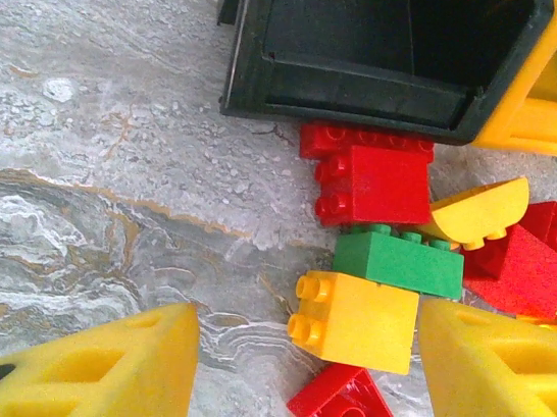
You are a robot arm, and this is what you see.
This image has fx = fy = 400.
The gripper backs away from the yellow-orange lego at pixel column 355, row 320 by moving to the left.
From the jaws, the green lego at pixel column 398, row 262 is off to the right as seen in the photo.
